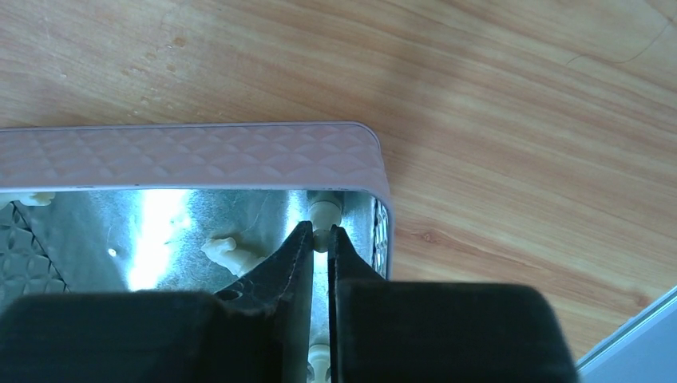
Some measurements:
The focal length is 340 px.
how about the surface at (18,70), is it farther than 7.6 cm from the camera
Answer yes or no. yes
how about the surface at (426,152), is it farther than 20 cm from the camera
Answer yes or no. no
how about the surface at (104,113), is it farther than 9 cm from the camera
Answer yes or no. yes
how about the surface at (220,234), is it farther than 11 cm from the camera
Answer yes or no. yes
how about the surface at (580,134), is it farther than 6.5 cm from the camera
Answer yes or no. yes
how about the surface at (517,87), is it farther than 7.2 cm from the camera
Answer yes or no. yes
